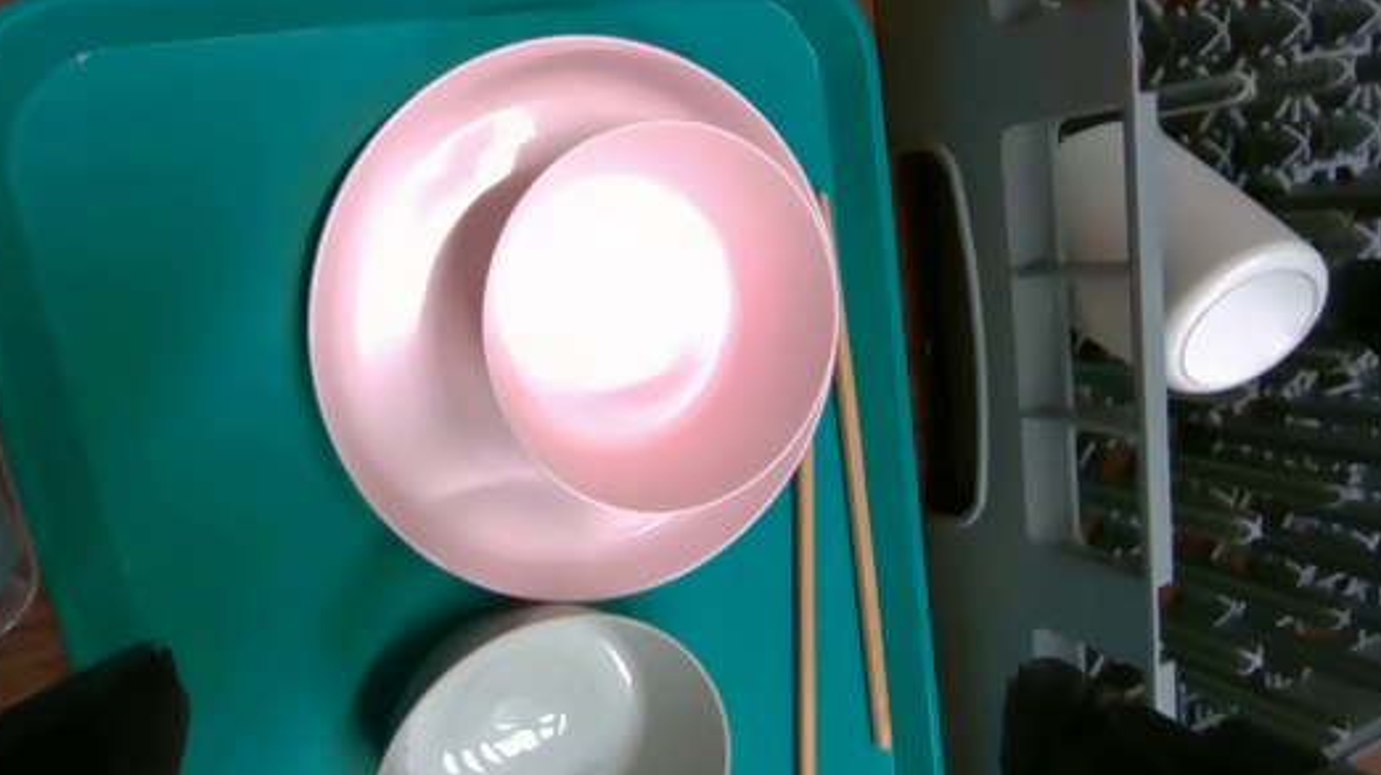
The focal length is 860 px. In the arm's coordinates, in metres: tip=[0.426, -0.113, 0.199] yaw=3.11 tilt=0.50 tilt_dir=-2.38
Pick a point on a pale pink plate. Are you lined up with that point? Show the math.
Pale pink plate: at (469, 501)
Spot straight below the gripper: (377, 434)
Gap right in the picture ≈ 0.031 m
Gap up in the picture ≈ -0.024 m
Picture right, in the arm's axes = (cos(yaw), sin(yaw)) = (cos(3.11), sin(3.11)) = (-1.000, 0.032)
Picture up, in the arm's axes = (-sin(yaw), cos(yaw)) = (-0.032, -1.000)
Move = gap right × picture right + gap up × picture up = 0.031 × (-1.000, 0.032) + (-0.024) × (-0.032, -1.000) = (-0.030, 0.025) m
Goal = tip + move = (0.426, -0.113) + (-0.030, 0.025) = (0.396, -0.088) m
Length of the move = √((-0.030)² + 0.025²) = 0.039 m
Lined up (within 0.02 m)? 0.039 ≥ 0.02, so no
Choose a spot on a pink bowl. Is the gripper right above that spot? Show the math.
Pink bowl: at (662, 268)
Spot straight below the gripper: (377, 434)
Gap right in the picture ≈ 0.098 m
Gap up in the picture ≈ 0.054 m
Picture right, in the arm's axes = (cos(yaw), sin(yaw)) = (cos(3.11), sin(3.11)) = (-1.000, 0.032)
Picture up, in the arm's axes = (-sin(yaw), cos(yaw)) = (-0.032, -1.000)
Move = gap right × picture right + gap up × picture up = 0.098 × (-1.000, 0.032) + 0.054 × (-0.032, -1.000) = (-0.100, -0.051) m
Goal = tip + move = (0.426, -0.113) + (-0.100, -0.051) = (0.326, -0.164) m
Length of the move = √((-0.100)² + (-0.051)²) = 0.112 m
Lined up (within 0.02 m)? 0.112 ≥ 0.02, so no
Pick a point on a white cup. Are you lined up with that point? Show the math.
White cup: at (1244, 271)
Spot straight below the gripper: (377, 434)
Gap right in the picture ≈ 0.257 m
Gap up in the picture ≈ 0.055 m
Picture right, in the arm's axes = (cos(yaw), sin(yaw)) = (cos(3.11), sin(3.11)) = (-1.000, 0.032)
Picture up, in the arm's axes = (-sin(yaw), cos(yaw)) = (-0.032, -1.000)
Move = gap right × picture right + gap up × picture up = 0.257 × (-1.000, 0.032) + 0.055 × (-0.032, -1.000) = (-0.259, -0.047) m
Goal = tip + move = (0.426, -0.113) + (-0.259, -0.047) = (0.167, -0.160) m
Length of the move = √((-0.259)² + (-0.047)²) = 0.263 m
Lined up (within 0.02 m)? 0.263 ≥ 0.02, so no
